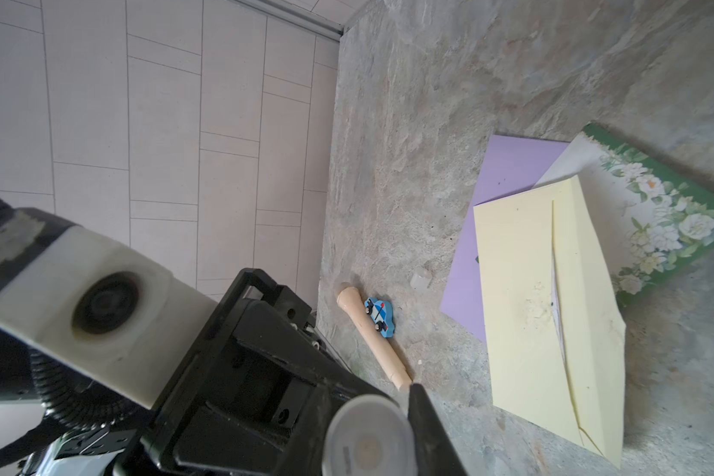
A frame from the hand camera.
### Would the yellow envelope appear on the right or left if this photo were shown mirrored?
left

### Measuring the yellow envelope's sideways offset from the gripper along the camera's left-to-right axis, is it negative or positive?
positive

